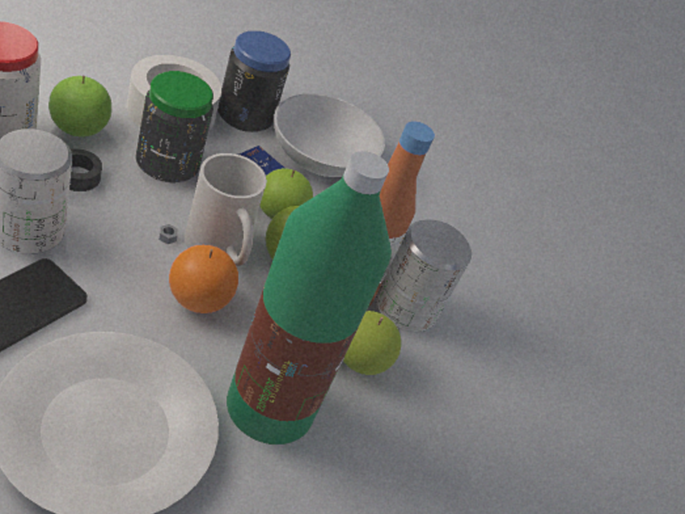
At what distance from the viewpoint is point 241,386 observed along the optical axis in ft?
2.61

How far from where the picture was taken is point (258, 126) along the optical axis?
1.13 m

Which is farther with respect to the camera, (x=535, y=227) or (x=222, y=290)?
(x=535, y=227)

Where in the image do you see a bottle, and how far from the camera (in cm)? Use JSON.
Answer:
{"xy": [312, 304], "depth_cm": 68.7}

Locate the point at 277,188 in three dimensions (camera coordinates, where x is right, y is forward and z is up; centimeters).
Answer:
(-7.5, 99.8, 7.8)

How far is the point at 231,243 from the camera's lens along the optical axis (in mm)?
941

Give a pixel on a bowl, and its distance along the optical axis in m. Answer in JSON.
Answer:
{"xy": [325, 133], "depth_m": 1.176}

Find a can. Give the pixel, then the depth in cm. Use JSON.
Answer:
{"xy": [423, 274], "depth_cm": 91.2}

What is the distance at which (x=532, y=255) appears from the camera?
1.14m

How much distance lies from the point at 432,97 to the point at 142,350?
26.93 inches

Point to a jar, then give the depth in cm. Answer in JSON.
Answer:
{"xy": [174, 126], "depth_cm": 96.5}

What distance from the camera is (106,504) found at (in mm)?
719

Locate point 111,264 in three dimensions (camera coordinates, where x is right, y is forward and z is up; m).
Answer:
(-0.242, 0.917, -0.008)

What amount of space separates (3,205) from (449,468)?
1.661 ft

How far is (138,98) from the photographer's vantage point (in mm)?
1063

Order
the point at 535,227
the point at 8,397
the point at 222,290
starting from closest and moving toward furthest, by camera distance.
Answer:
the point at 8,397
the point at 222,290
the point at 535,227

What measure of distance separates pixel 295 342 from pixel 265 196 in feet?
1.05

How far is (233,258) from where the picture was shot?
36.67 inches

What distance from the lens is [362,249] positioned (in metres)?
0.66

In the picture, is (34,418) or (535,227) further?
(535,227)

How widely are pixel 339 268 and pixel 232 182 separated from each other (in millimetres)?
338
